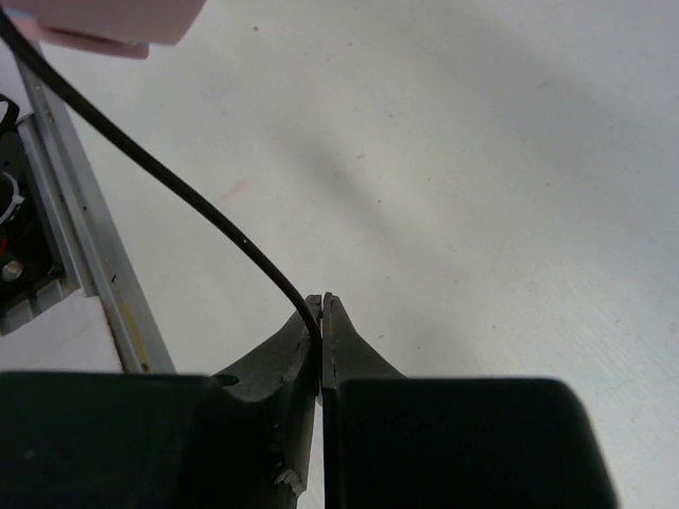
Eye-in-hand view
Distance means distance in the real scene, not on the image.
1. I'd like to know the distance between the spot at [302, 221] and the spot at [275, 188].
41 millimeters.
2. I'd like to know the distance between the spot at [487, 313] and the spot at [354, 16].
305 millimeters.
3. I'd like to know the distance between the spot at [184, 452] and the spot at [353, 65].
389 millimeters.
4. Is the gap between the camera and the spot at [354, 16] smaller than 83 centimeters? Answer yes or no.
Yes.
